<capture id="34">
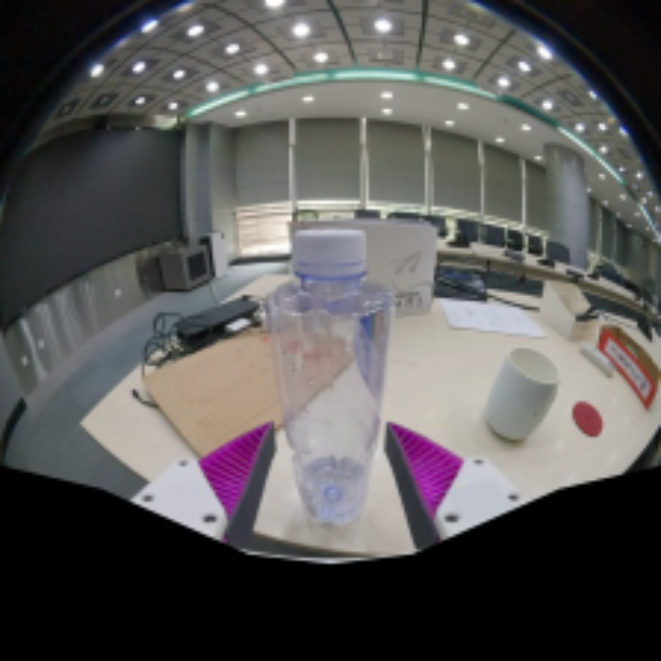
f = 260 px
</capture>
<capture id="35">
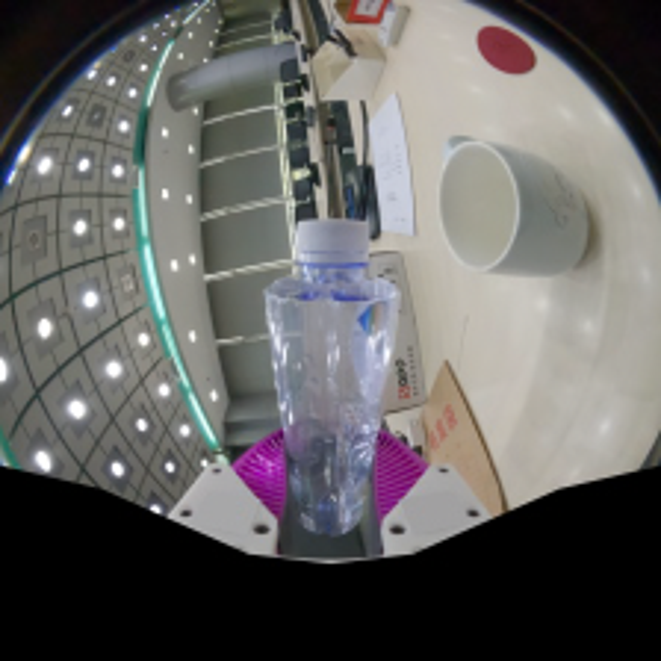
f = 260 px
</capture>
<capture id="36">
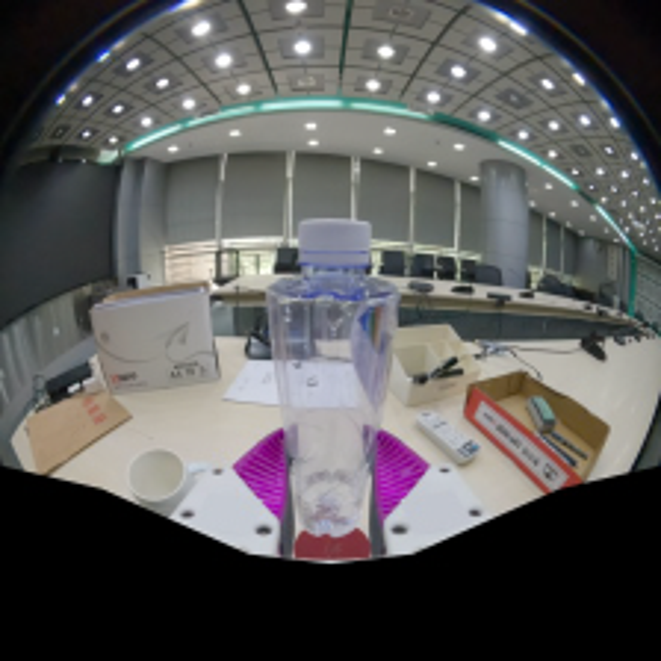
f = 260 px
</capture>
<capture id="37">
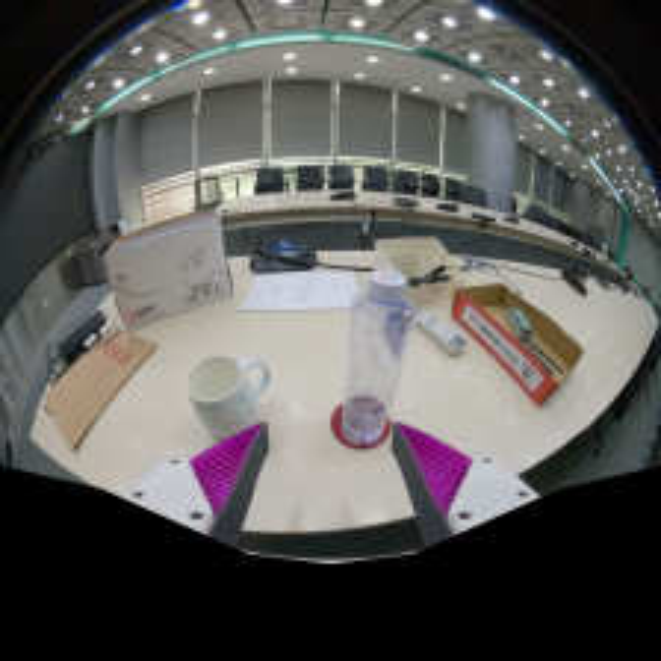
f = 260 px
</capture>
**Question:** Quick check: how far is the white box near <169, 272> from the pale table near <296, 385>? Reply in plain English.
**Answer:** approx 0.40m

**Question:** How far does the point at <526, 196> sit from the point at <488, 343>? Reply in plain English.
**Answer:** approx 8.04m

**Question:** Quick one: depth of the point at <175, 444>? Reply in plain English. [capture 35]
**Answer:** It's roughly 2.75m from the lens.

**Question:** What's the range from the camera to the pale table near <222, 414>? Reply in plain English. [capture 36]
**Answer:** Its depth is about 0.46m.

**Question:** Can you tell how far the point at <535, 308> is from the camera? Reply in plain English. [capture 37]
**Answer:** Maybe 0.53m.

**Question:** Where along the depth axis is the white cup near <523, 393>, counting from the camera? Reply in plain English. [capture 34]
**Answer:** 0.22m or so.

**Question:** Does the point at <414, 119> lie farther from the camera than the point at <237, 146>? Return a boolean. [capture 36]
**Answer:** false

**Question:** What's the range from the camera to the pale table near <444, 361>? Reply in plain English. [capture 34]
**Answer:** Looks like 0.43m.

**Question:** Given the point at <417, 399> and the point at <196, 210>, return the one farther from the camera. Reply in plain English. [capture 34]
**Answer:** Looks like the point at <196, 210>.

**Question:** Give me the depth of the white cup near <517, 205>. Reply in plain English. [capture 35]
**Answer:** The depth is 0.08m.

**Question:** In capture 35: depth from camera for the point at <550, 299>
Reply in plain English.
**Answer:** It's 0.16m away.

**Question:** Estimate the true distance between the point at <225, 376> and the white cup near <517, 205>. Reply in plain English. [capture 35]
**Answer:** Around 5.92m, point to point.

